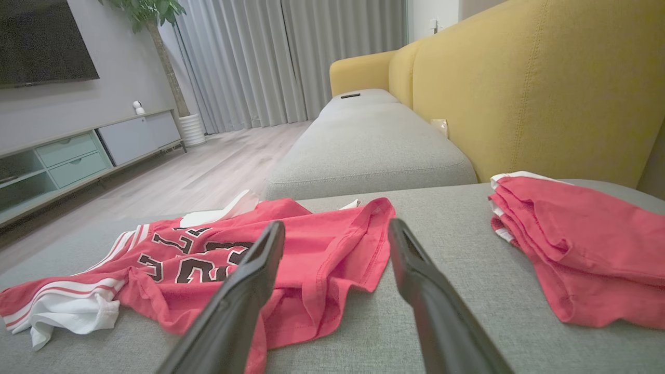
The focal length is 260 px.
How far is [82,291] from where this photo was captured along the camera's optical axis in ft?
0.867

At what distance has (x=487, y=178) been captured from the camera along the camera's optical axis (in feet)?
2.005

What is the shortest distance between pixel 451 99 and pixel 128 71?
3240 millimetres

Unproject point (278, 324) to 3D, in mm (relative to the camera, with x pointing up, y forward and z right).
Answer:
(-97, 210, -45)

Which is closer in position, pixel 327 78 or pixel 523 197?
pixel 523 197

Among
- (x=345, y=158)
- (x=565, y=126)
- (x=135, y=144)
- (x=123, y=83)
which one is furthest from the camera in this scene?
(x=123, y=83)

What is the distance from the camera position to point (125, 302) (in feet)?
0.829

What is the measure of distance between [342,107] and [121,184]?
2003 millimetres

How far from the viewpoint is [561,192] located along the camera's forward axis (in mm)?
269

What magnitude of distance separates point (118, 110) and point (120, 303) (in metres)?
3.074

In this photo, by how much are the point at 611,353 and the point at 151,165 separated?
3220 mm

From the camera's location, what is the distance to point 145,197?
5.771 feet

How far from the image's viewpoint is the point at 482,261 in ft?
0.817

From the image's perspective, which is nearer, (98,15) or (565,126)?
(565,126)

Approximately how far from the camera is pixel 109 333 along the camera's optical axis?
0.238 m

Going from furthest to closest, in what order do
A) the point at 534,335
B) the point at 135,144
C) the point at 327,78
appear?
1. the point at 327,78
2. the point at 135,144
3. the point at 534,335

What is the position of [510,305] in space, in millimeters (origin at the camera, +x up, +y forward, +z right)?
(-79, 203, 143)

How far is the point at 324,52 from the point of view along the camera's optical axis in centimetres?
330.9

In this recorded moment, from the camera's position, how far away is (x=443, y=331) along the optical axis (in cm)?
6.2

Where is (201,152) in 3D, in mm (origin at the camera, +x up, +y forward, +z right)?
(602, 2804, -1446)

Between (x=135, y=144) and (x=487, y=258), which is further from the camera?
(x=135, y=144)

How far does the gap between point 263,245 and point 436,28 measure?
7.949 feet

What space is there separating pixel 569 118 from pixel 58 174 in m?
2.602
